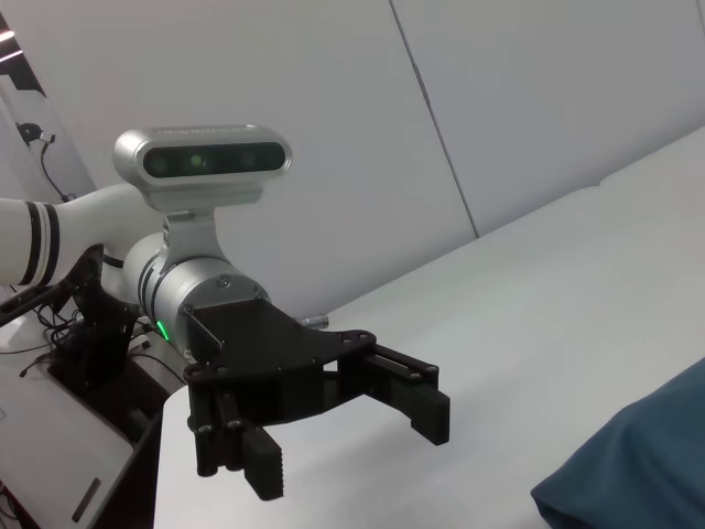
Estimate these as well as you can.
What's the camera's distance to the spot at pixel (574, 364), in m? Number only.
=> 0.494
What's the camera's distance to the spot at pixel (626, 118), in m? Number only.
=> 0.891
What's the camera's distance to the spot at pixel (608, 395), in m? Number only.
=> 0.446
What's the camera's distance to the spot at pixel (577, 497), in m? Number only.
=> 0.335
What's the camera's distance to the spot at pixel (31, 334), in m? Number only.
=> 1.798
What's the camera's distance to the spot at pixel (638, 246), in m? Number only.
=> 0.629
